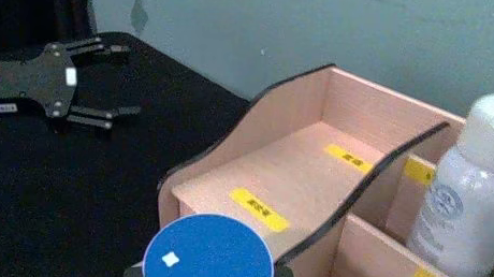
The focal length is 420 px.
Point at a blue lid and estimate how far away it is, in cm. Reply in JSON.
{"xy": [208, 271], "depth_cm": 14.9}
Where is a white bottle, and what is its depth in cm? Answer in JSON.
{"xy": [481, 193], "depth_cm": 20.1}
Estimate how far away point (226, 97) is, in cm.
62.5
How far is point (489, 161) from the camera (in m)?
0.196
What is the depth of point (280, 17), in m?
0.516
